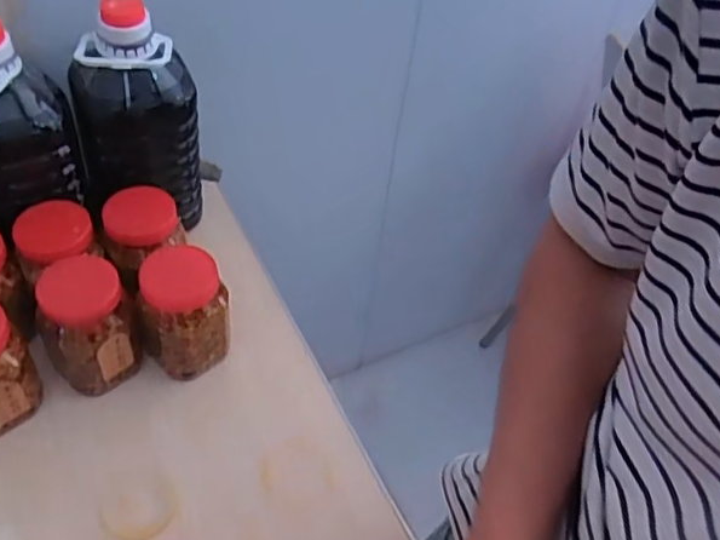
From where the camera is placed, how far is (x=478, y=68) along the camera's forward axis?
51.80 inches

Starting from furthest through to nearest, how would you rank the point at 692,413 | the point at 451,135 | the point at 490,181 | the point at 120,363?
the point at 490,181 > the point at 451,135 > the point at 120,363 > the point at 692,413

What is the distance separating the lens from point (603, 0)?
54.98 inches

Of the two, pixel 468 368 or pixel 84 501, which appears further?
pixel 468 368

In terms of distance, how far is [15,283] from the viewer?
2.204ft

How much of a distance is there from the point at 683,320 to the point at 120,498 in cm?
48.3

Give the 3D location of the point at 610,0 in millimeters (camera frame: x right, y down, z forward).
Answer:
(479, -516, 1402)

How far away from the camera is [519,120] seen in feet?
4.920

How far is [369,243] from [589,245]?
113.5cm

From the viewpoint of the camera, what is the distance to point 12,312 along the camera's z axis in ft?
2.222

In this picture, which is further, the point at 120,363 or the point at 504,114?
the point at 504,114

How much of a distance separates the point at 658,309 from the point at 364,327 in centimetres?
136.3

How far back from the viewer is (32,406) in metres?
0.655

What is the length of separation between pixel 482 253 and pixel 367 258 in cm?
31.3

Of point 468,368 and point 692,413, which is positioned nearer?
point 692,413

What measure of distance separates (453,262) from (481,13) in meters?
0.643

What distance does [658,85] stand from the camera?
0.325 meters

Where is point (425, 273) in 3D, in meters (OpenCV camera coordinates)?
(0.153, 0.007, 1.699)

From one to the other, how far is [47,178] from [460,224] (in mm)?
1066

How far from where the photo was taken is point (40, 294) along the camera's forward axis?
0.609 meters

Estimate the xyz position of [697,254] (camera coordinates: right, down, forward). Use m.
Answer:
(0.144, -0.006, 0.314)

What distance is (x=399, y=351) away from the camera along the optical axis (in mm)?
1725

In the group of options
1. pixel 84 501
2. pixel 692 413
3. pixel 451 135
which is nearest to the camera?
pixel 692 413
